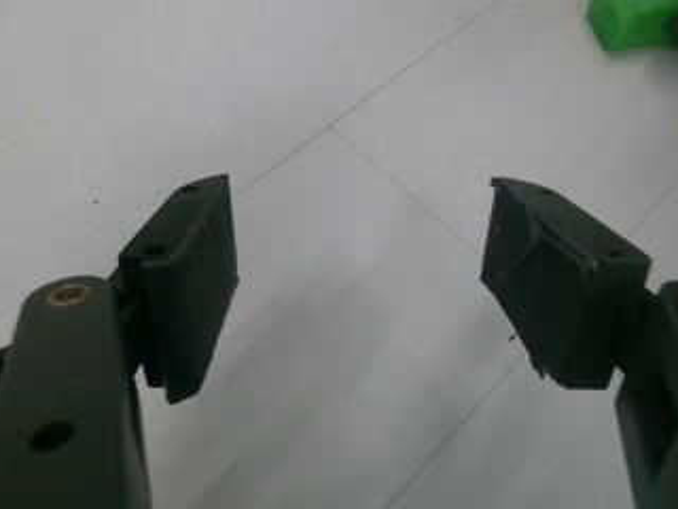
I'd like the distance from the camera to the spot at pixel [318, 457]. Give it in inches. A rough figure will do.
4
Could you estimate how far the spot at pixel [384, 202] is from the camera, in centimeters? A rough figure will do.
14
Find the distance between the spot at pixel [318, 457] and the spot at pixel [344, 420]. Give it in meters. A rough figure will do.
0.01
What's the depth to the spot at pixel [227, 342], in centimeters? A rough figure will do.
13
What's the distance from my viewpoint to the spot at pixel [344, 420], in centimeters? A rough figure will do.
12
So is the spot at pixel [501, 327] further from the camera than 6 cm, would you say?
yes
